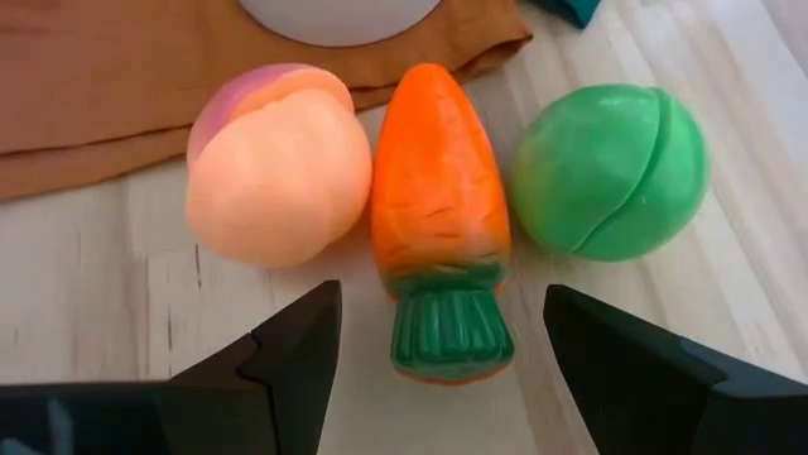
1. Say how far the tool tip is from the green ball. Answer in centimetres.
5.3 cm.
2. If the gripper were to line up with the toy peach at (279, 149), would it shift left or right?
Left.
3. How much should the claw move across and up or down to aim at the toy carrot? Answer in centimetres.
Left: 0.1 cm, up: 2.5 cm.
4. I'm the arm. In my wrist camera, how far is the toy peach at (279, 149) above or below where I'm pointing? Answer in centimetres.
Up: 4.0 cm.
